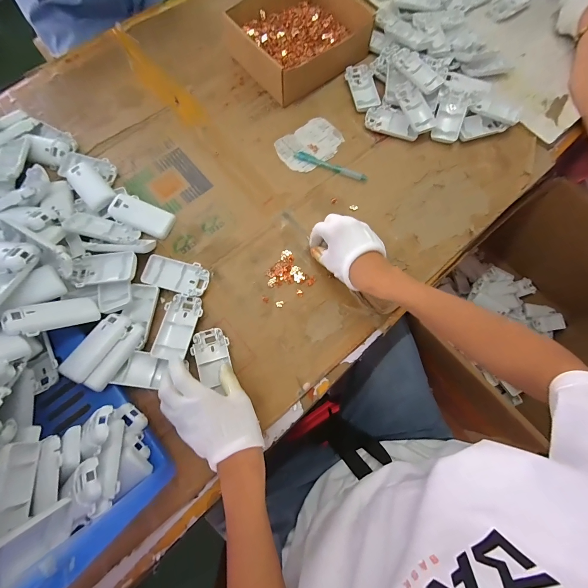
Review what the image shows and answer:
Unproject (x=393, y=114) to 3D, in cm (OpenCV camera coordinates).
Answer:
(17.4, -31.5, 52.0)

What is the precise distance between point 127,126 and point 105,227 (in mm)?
207

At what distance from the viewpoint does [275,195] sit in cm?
49.0

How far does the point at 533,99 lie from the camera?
1.757 ft

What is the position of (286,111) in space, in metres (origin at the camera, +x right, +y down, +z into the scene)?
(-0.013, -0.331, 0.538)

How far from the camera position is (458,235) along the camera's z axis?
48.4 cm

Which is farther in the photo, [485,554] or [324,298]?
[324,298]

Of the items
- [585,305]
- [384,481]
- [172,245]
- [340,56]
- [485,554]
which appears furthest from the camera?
[585,305]

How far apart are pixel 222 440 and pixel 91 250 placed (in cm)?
32.0

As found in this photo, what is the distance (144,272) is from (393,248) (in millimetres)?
382

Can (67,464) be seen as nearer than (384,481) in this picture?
Yes

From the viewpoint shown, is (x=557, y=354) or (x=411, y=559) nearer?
(x=411, y=559)

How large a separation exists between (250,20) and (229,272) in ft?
1.56

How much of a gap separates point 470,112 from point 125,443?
73.5 centimetres

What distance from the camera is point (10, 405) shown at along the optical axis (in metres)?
0.34

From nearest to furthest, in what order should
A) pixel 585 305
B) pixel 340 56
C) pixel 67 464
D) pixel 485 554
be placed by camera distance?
1. pixel 485 554
2. pixel 67 464
3. pixel 340 56
4. pixel 585 305

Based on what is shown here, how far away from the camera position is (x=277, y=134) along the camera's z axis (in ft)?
1.72

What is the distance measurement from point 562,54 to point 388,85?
0.38 m

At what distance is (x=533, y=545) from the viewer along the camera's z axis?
213 millimetres

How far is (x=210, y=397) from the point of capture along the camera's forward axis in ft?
1.13

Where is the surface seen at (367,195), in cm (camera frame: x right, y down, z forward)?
(12.2, -16.3, 49.2)

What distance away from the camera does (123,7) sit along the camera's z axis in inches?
27.27

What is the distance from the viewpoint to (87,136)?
512 millimetres
